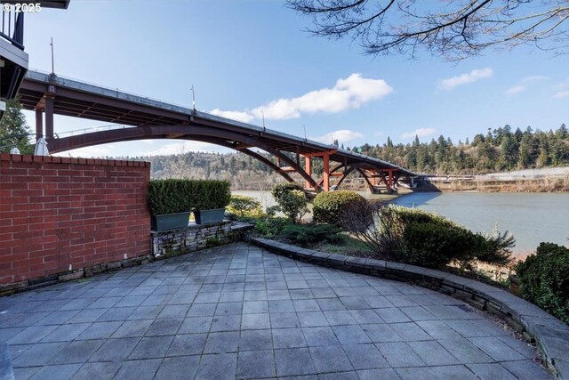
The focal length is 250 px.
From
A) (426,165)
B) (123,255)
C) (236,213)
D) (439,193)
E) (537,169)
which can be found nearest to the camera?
(123,255)

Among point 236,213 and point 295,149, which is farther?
point 295,149

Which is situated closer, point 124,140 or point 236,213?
point 236,213

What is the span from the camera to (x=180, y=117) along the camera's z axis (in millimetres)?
11805

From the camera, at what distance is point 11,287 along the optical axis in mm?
2461

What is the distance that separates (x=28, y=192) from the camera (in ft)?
8.47

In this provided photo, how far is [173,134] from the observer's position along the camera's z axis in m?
12.5

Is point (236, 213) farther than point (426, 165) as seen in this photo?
No

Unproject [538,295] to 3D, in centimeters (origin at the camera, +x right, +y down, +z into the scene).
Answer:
(196, 82, 191)

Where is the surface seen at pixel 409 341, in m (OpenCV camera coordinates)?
(0.84, 1.02, 1.67)

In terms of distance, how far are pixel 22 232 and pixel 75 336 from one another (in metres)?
1.54

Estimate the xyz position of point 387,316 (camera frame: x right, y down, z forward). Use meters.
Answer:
(0.84, 1.03, 2.02)

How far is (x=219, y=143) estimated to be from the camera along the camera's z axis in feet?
52.2

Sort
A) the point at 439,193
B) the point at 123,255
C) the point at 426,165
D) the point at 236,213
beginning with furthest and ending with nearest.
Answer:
the point at 426,165 → the point at 439,193 → the point at 236,213 → the point at 123,255

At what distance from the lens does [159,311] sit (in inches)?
83.3

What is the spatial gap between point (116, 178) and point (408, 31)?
3.86 m

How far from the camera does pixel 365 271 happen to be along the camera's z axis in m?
3.00

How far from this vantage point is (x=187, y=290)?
8.44ft

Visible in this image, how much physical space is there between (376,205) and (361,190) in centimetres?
3047

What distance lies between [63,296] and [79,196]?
112cm

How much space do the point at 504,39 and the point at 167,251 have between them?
4.90 m

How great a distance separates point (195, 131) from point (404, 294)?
12559mm

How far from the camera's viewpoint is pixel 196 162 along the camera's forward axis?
690 inches
